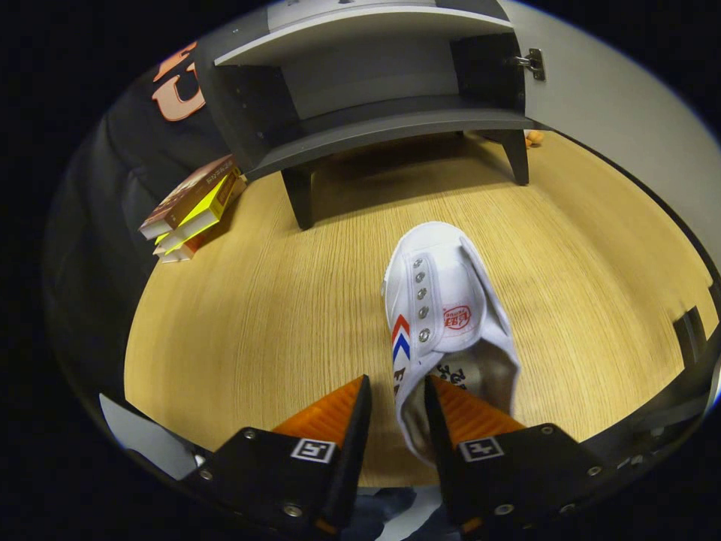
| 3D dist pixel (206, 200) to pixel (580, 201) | 0.627m. |
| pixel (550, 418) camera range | 0.110m. |
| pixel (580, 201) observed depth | 0.238m. |
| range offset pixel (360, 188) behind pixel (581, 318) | 0.227m. |
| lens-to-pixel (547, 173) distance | 0.297m. |
